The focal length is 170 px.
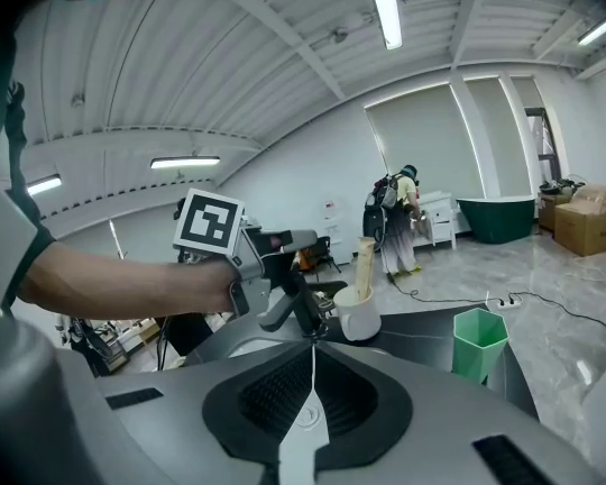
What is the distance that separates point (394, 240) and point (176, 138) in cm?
319.2

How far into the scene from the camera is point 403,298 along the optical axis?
146.9 cm

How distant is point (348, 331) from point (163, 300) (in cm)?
28.1

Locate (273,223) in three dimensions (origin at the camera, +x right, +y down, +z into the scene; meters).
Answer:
(-0.679, -0.424, 3.862)

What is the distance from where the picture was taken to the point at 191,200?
16.5cm

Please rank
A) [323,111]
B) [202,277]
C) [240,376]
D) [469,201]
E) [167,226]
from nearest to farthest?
[240,376] < [202,277] < [469,201] < [323,111] < [167,226]

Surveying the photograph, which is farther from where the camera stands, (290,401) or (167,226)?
(167,226)

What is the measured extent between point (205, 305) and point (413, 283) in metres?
1.999

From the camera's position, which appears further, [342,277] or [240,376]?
[342,277]

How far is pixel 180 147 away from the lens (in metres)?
2.066

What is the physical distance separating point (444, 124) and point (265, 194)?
12.072 ft

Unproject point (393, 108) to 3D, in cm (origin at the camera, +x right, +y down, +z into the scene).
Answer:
(145.2, -229.5, 224.4)

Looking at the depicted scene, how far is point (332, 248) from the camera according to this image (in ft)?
9.966

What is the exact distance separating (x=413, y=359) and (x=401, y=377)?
0.766ft

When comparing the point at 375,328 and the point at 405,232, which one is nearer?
the point at 375,328

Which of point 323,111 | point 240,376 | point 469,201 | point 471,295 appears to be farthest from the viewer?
point 323,111

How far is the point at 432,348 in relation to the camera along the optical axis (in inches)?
8.53

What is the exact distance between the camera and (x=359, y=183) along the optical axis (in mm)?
2808

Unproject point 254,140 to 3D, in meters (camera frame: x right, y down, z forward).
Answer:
(-1.007, -2.065, 3.181)

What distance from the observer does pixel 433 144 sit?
212.7 cm

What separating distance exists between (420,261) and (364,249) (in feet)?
7.484

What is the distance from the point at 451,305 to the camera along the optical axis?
41.93 inches

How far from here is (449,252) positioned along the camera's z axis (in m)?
1.896
